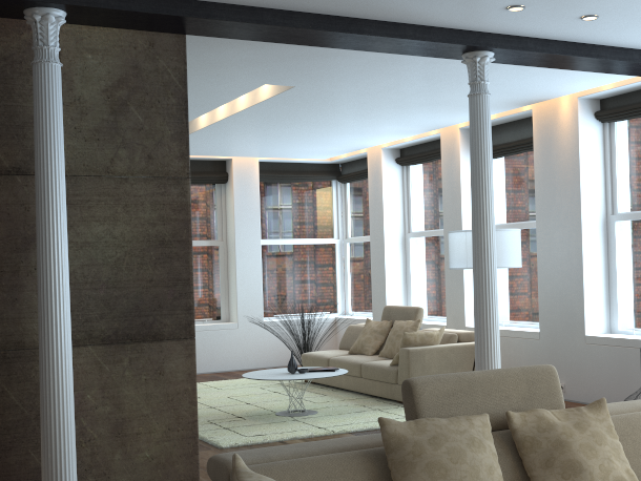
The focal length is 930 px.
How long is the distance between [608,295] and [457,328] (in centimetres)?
226

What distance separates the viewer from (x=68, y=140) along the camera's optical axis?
5.57 m

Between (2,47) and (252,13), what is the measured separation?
1.45 meters

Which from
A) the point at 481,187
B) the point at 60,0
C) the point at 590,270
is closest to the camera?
the point at 60,0

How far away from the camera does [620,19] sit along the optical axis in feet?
20.1

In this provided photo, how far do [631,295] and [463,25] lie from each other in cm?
389

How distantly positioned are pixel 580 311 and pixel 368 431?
2.57 metres

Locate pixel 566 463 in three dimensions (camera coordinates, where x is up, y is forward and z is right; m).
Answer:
(-0.91, 3.75, 1.01)

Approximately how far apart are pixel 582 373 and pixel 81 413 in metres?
5.29

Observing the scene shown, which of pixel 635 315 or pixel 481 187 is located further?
pixel 635 315

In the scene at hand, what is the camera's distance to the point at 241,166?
1329 centimetres

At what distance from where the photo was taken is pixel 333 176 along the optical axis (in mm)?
14154

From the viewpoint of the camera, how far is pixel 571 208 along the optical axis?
914 centimetres

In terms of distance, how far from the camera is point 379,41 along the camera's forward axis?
6.16 m

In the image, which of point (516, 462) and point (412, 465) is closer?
point (412, 465)

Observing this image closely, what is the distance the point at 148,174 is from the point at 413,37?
194cm

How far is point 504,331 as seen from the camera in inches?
399

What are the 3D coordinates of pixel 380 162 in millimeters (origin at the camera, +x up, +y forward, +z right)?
(1052, 12555, 816)

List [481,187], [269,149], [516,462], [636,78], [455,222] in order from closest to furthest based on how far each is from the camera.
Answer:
[516,462]
[481,187]
[636,78]
[455,222]
[269,149]

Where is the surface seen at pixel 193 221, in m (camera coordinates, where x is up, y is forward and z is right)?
(0.27, 13.35, -1.80)

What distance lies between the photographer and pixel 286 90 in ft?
27.3

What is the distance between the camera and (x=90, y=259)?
559cm

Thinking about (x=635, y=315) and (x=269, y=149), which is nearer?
(x=635, y=315)
